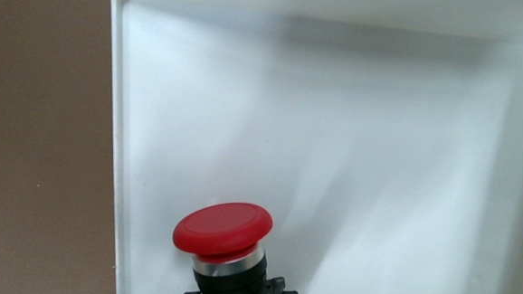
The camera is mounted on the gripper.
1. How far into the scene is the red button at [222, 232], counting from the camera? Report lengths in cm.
13.5cm.
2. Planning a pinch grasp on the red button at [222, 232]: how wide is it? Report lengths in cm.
3.8cm.
